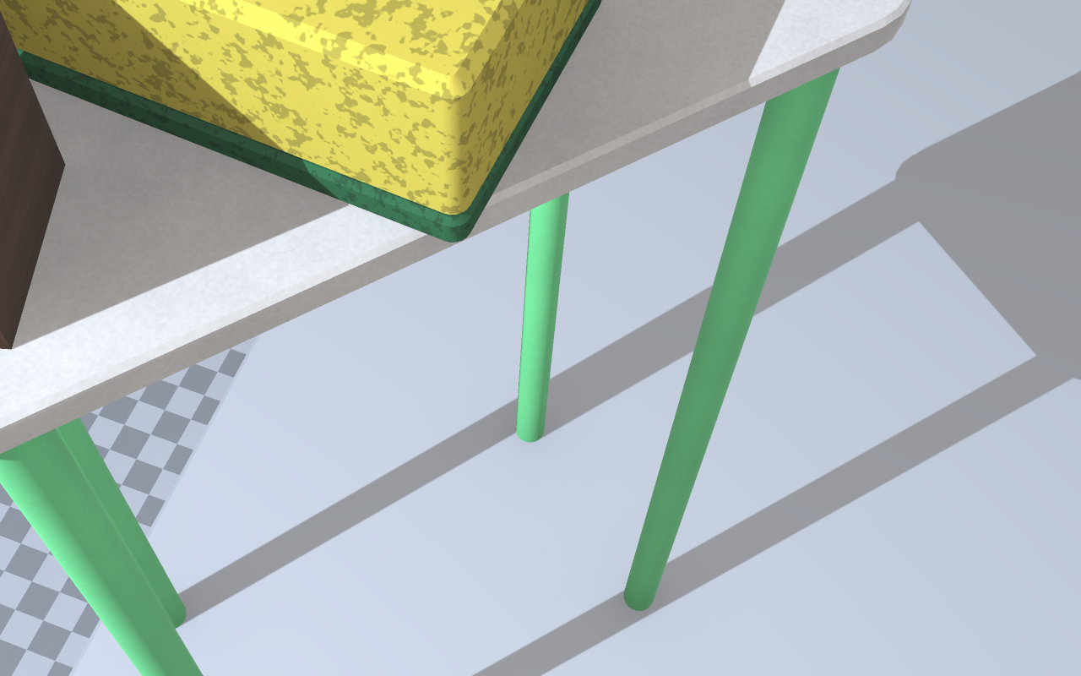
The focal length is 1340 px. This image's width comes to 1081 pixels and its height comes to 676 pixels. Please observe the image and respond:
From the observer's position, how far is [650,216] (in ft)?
1.89

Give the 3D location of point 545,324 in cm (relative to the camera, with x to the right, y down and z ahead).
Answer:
(0.2, -0.5, 44.2)

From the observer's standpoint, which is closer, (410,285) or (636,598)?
(636,598)

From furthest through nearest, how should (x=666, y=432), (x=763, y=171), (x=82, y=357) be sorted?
(x=666, y=432), (x=763, y=171), (x=82, y=357)

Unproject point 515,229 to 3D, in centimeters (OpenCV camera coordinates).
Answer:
(-1.1, -4.6, 56.8)

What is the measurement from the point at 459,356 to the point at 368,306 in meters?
0.04

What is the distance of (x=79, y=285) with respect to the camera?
19.2cm

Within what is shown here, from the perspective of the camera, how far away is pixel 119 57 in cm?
19.3

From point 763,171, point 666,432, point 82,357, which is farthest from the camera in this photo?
point 666,432

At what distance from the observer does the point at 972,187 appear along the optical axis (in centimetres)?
59.1

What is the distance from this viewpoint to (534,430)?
0.51m

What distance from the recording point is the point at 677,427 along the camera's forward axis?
36.4 centimetres

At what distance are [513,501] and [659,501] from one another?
0.364 ft

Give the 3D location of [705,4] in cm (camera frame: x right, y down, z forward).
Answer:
(2.8, -5.6, 22.5)

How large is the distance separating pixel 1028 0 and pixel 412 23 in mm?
554

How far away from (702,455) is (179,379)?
3.484ft

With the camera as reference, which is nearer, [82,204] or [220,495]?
[82,204]

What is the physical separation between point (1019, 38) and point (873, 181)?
0.12 m

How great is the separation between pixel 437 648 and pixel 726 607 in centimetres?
10.6

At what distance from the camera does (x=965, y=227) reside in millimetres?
580

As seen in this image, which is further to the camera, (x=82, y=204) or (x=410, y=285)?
(x=410, y=285)

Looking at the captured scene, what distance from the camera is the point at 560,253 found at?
41.0 cm

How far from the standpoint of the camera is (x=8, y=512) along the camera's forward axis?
4.183ft
